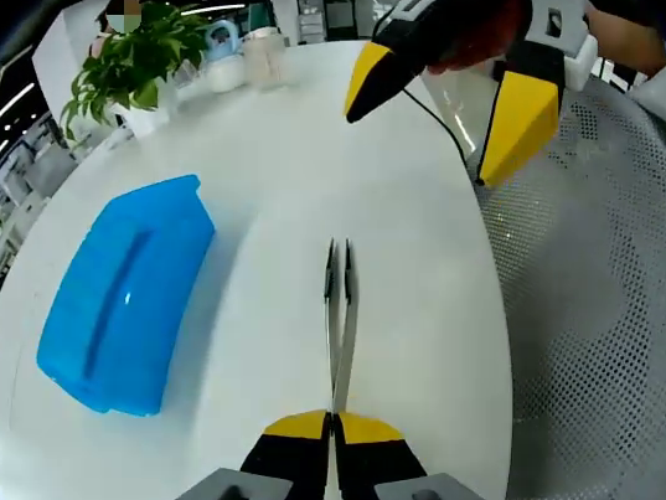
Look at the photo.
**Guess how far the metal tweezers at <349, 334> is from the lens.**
142mm

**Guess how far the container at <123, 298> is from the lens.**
174mm

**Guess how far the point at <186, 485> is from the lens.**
86mm

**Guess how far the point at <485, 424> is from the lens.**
99mm

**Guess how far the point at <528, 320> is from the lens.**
136mm

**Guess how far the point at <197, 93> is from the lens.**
638mm

